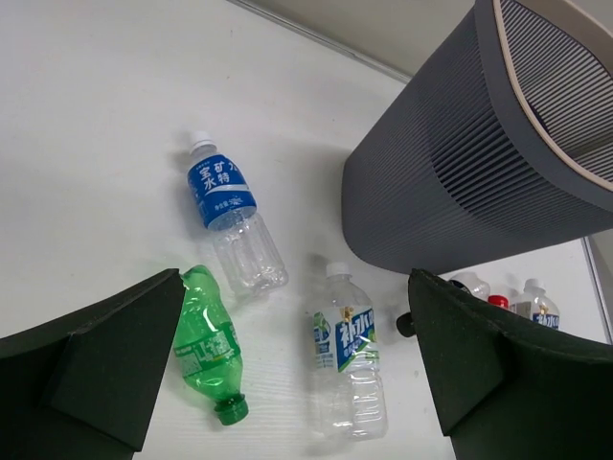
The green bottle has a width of 6 centimeters.
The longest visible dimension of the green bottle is 15 centimeters.
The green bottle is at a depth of 35 centimeters.
